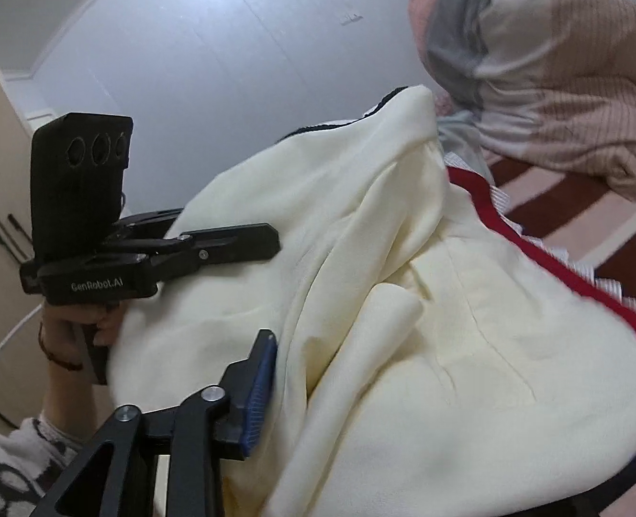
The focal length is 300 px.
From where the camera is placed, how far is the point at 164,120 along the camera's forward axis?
170.0cm

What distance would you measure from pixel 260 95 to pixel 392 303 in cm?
203.9

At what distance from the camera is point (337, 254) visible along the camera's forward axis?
105 mm

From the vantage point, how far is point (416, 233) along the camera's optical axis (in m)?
0.122

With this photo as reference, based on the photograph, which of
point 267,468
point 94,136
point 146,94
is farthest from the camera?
point 146,94

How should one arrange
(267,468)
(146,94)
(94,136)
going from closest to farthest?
(267,468) < (94,136) < (146,94)

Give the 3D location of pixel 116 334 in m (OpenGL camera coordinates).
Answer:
(-0.127, -0.048, -0.150)

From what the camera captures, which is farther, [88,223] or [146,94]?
[146,94]

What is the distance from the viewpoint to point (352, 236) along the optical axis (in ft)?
0.351

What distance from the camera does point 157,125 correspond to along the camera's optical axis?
1.706m

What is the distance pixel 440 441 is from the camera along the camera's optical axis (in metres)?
0.076

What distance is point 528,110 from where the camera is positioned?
0.354 metres

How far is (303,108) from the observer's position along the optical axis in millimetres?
1846

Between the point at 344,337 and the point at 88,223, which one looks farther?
the point at 88,223

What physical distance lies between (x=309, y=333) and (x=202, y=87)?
210.4 centimetres

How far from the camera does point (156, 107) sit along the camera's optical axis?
1643 mm

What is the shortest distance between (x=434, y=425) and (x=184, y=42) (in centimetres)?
226.4

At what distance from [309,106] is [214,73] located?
0.708 m

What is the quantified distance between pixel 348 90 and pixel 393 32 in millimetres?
607

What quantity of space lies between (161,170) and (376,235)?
2202 millimetres

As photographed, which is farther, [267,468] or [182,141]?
[182,141]

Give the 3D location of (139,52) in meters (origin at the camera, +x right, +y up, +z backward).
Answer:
(-1.237, 1.454, -1.400)

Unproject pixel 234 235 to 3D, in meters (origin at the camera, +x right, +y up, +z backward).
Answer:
(-0.041, 0.011, -0.140)
